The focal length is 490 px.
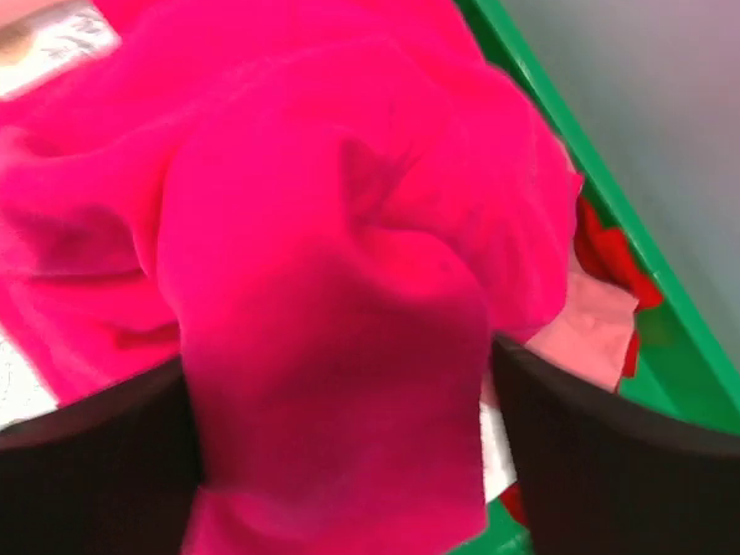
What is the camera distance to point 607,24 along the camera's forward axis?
0.812ft

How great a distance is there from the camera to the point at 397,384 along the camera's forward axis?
11.8cm

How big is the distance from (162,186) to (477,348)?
0.287 feet

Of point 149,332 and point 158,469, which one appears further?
point 149,332

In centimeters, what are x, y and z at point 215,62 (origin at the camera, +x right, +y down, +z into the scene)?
(-4.8, -6.7, 15.1)

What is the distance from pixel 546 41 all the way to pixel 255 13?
8.06 inches

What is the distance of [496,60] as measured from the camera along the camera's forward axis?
26.0 cm

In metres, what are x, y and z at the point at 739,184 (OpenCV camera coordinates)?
(0.185, -0.047, 0.244)

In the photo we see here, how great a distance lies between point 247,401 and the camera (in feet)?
0.349

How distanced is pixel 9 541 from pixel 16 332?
17.0cm

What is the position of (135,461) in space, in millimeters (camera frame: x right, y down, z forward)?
(-43, 33, 87)

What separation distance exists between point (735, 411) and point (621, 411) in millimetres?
240

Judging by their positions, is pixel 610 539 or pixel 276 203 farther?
pixel 276 203

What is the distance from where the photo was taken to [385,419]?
0.120 metres

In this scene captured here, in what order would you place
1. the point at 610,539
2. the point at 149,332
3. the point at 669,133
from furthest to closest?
1. the point at 669,133
2. the point at 149,332
3. the point at 610,539

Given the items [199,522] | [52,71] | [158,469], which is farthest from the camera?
[52,71]

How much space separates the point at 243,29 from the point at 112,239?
7.6 centimetres

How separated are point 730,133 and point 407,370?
216 millimetres

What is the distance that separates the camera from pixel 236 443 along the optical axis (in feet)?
0.362

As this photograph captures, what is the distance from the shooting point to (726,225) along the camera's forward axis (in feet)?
0.875

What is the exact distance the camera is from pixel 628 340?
0.243 meters

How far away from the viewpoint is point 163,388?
99 millimetres
